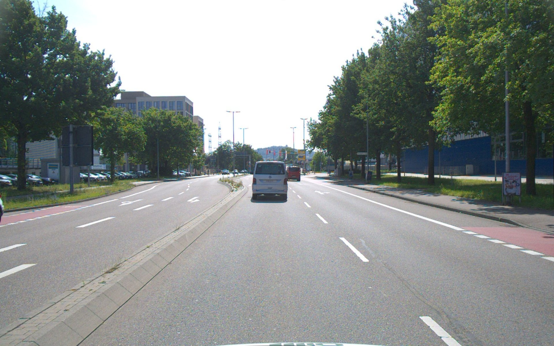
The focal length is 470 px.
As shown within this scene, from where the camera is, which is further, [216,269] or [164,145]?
[164,145]

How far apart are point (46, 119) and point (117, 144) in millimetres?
22802

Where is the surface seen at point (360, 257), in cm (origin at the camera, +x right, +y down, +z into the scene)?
(142, 150, 839)

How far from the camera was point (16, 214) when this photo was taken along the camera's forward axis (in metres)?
15.9

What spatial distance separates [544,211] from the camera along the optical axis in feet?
51.6

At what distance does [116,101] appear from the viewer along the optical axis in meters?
38.7

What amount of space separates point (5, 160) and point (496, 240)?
67.3m

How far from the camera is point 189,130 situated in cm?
7757

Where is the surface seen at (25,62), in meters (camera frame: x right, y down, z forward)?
(-17.79, -7.13, 32.34)

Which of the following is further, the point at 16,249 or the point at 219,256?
the point at 16,249

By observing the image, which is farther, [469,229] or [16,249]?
[469,229]

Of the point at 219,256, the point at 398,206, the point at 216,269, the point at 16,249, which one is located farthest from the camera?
the point at 398,206

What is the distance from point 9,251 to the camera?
9680 mm

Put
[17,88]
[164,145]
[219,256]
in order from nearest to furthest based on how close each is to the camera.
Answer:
[219,256], [17,88], [164,145]

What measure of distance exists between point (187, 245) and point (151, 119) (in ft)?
224

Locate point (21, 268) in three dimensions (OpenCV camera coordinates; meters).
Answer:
(-4.30, 1.55, 7.72)

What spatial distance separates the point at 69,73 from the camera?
112ft

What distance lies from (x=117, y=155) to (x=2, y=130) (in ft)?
69.9

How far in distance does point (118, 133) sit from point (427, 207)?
44.2m

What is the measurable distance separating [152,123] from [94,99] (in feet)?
134

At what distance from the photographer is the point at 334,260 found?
8.09 meters

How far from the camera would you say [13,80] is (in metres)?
31.0

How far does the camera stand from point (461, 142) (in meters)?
67.6
